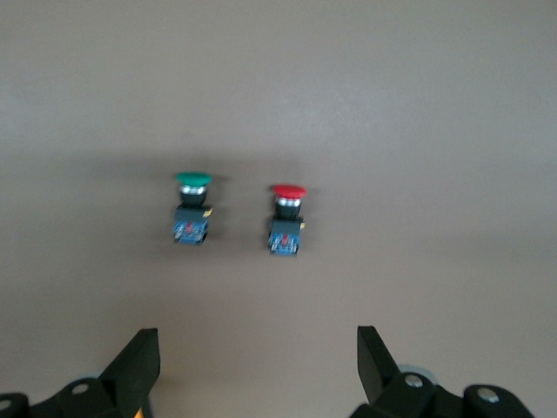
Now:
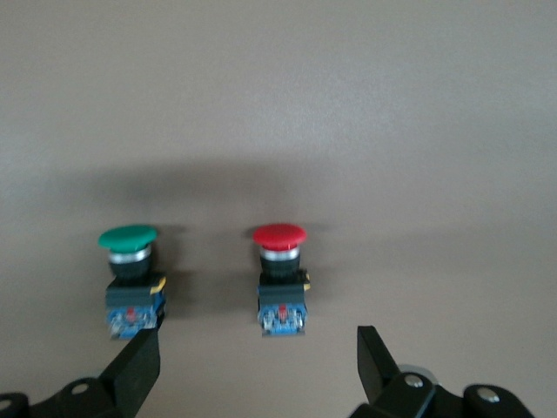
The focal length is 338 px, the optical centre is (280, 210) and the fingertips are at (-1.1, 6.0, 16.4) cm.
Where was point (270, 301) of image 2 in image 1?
[278, 231]
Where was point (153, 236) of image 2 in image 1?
[210, 180]
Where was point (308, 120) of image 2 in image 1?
[318, 121]
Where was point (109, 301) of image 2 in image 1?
[176, 216]
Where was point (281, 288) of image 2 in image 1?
[286, 223]
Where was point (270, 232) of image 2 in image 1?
[283, 188]
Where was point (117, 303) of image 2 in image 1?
[181, 218]
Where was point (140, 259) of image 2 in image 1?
[199, 193]
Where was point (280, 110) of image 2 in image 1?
[300, 111]
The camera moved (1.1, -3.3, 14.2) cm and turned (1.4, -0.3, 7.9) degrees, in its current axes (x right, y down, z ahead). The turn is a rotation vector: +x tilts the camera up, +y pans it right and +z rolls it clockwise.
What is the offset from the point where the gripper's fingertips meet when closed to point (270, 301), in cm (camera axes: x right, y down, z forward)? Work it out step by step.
In image 1: (278, 231)
Lens distortion: small
Without the rotation = (278, 231) rotated by (-1.4, 0.3, -7.9) degrees = (283, 239)
Shift in y = 239 - 301 = -62 px
Pixels from centre = 239 - 210 = 29 px
Depth = (focal length * move down - pixels from centre * move ahead) / shift = (338 * (-3.3) - 29 * 14.2) / (-62) = (-1115.4 - 411.8) / (-62) = -1527.2 / (-62) = 24.6 cm
Right of the camera = (x - centre x) * depth / focal length = (270 - 280) * 24.6 / 338 = -0.7 cm
Down from the camera = (y - centre y) * depth / focal length = (301 - 210) * 24.6 / 338 = 6.6 cm
From the fingertips = (right, down, depth) - fingertips = (-0.7, 6.6, 24.6) - (-1.1, 6.0, 16.4) = (0.4, 0.6, 8.2) cm
Is that point where the fingertips would close? no
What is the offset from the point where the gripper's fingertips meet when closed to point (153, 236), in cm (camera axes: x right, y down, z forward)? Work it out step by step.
In image 1: (210, 180)
Lens distortion: small
Without the rotation = (210, 180) rotated by (-1.4, 0.3, -7.9) degrees = (209, 198)
Shift in x = 209 - 153 = 56 px
Pixels from centre = 209 - 280 = -71 px
Depth = (focal length * move right - pixels from centre * move ahead) / shift = (338 * 1.1 - (-71) * 14.2) / 56 = (371.8 - (-1008.2)) / 56 = 1380 / 56 = 24.6 cm
Right of the camera = (x - centre x) * depth / focal length = (153 - 280) * 24.6 / 338 = -9.2 cm
Down from the camera = (y - centre y) * depth / focal length = (236 - 210) * 24.6 / 338 = 1.9 cm
From the fingertips = (right, down, depth) - fingertips = (-9.2, 1.9, 24.6) - (-1.1, 6.0, 16.4) = (-8.1, -4.1, 8.2) cm
Is that point where the fingertips would close? no
